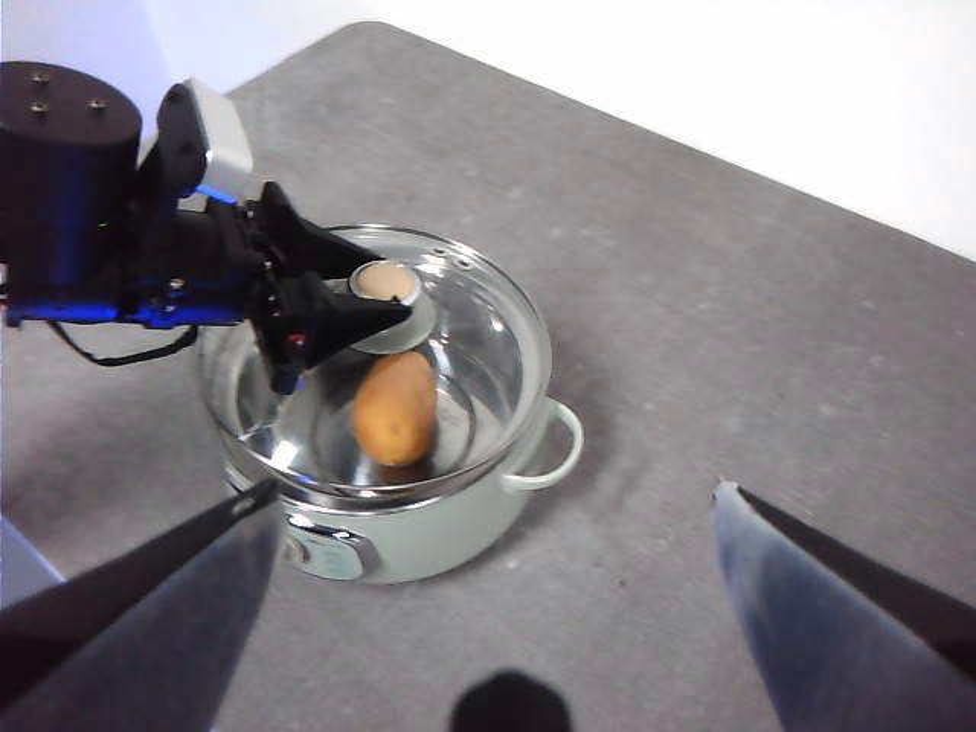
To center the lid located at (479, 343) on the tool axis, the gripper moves 0.015 m left and 0.109 m down.
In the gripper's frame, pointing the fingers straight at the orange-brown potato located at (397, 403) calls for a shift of 0.074 m left and 0.135 m down.
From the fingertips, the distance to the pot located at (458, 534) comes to 0.348 m.
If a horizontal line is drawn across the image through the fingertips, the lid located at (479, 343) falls above it.
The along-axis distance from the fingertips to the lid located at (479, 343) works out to 0.395 m.
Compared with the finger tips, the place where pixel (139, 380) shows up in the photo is higher.
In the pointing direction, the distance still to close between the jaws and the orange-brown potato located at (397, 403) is 0.340 m.
